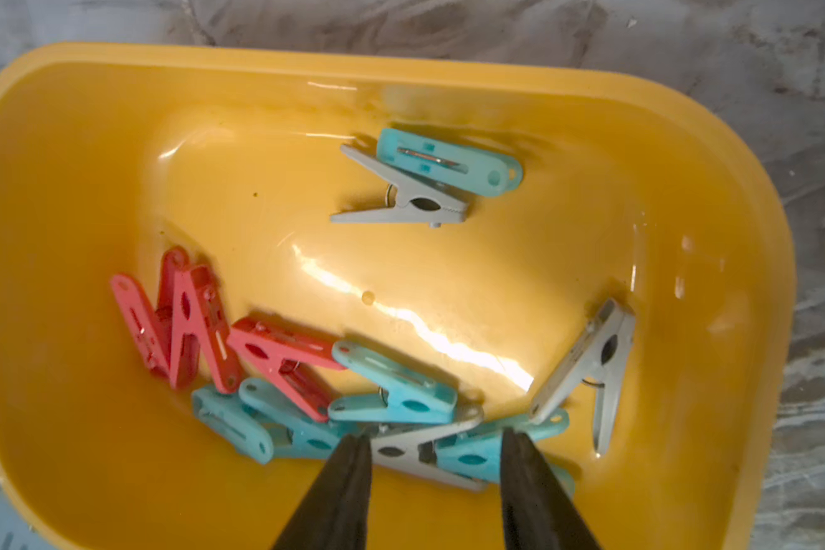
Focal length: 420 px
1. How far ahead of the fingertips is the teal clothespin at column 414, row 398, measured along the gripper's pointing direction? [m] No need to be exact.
0.06 metres
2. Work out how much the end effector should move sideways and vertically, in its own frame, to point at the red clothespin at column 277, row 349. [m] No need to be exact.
left by 0.07 metres, then down by 0.04 metres
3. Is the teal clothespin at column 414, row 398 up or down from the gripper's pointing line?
down
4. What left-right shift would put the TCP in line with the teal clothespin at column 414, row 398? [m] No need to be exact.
left by 0.01 metres
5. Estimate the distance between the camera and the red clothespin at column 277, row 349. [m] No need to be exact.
0.18 metres
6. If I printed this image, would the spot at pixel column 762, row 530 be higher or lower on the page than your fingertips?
lower
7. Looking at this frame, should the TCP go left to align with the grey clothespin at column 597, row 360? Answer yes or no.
no
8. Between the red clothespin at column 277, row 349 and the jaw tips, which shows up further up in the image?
the red clothespin at column 277, row 349
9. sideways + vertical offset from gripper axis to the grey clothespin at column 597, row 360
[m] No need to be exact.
right by 0.06 metres, then down by 0.03 metres
